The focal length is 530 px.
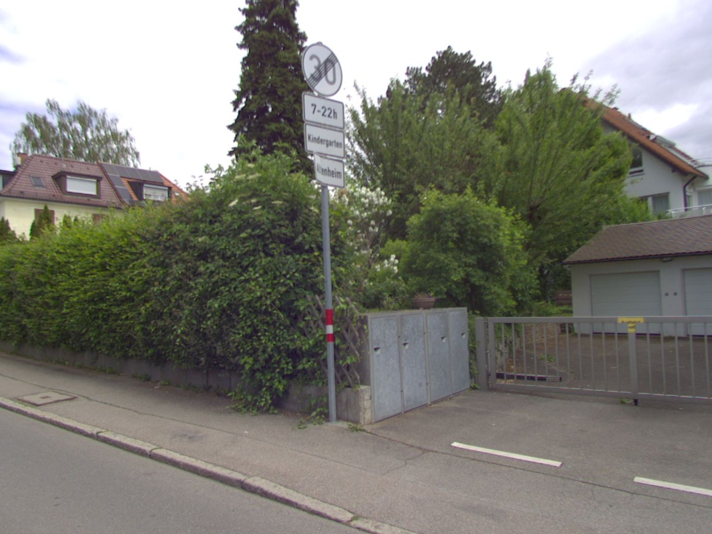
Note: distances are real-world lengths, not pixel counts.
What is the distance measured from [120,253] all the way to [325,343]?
15.0ft

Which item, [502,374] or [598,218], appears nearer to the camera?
[502,374]

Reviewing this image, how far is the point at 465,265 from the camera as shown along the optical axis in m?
9.50

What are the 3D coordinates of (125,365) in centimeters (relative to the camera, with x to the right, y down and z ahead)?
(-391, 163, 870)

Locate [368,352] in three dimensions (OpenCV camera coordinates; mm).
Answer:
(135, 939, 6035)

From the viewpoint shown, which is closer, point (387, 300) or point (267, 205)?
point (267, 205)

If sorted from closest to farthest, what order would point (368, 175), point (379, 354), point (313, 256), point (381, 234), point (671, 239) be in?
point (379, 354) → point (313, 256) → point (381, 234) → point (368, 175) → point (671, 239)

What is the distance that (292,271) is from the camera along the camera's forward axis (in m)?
6.61

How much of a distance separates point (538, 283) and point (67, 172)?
36973 mm

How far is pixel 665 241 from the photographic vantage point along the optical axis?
18483 mm

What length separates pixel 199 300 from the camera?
7000mm

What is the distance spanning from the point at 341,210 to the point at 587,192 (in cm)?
1200

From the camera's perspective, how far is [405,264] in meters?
9.98

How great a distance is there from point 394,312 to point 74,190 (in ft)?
119

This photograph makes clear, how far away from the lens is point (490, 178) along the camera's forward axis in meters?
16.1

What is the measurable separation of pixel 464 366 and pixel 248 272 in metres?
3.62

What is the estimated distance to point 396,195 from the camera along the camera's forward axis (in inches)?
356

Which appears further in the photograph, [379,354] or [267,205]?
[267,205]

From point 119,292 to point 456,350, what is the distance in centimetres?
547

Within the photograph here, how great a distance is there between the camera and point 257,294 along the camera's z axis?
628cm

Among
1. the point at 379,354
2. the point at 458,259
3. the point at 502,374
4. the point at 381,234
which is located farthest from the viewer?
the point at 458,259

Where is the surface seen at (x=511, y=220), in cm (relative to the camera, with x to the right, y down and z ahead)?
(278, -81, 1002)

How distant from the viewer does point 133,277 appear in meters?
8.08
